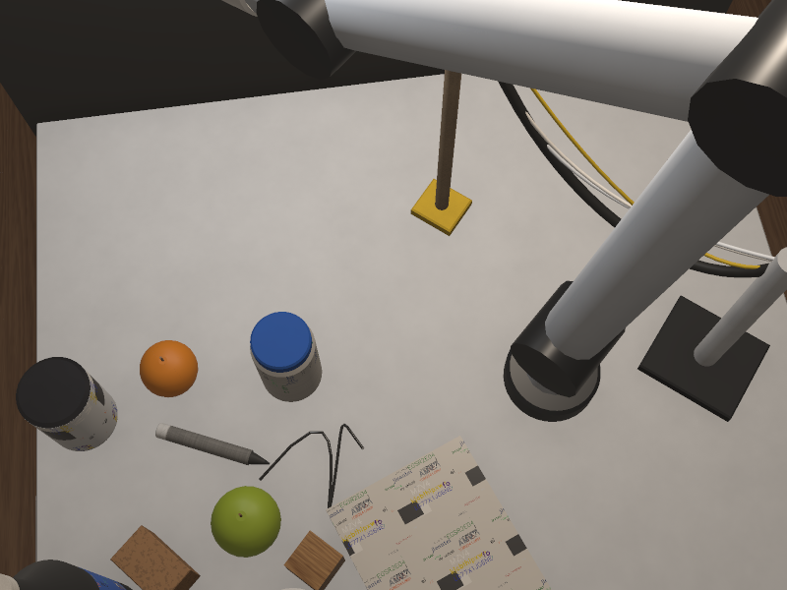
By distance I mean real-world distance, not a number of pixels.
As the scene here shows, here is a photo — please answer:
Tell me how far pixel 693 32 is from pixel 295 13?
31.2 centimetres

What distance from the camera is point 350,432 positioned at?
104.9 cm

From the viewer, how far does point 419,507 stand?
1.01 metres

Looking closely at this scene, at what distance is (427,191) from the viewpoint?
1147mm

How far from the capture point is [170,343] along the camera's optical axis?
1.04 meters

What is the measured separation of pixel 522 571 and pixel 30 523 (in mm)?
1131

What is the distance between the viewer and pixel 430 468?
1.03m

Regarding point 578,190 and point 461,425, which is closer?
point 578,190

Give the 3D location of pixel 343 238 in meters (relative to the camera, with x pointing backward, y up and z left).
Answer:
(-1.141, 0.067, 0.059)

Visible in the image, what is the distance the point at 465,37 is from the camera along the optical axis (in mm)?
619

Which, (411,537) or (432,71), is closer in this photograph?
(411,537)

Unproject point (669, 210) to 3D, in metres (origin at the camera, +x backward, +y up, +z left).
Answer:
(-0.610, 0.053, -0.175)

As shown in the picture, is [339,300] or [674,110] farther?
[339,300]

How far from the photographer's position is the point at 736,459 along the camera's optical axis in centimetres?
103.8

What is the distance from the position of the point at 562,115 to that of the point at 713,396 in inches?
15.54

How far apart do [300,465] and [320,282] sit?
0.21 m

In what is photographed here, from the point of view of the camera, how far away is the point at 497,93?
47.87 inches
